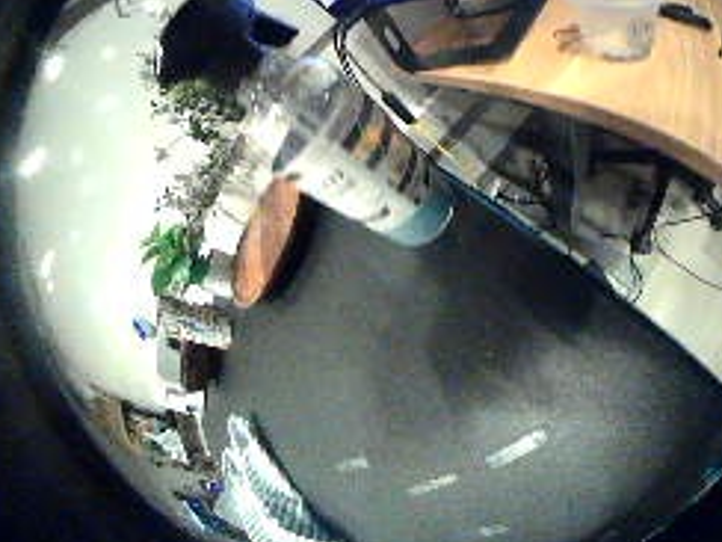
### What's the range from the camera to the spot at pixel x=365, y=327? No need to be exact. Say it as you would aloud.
twenty-one centimetres

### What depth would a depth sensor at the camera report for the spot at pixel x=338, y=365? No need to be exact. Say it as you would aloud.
twenty-three centimetres

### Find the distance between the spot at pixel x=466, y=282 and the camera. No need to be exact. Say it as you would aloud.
fifteen centimetres

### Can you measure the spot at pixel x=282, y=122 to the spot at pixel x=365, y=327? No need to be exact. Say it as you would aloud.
eighteen centimetres

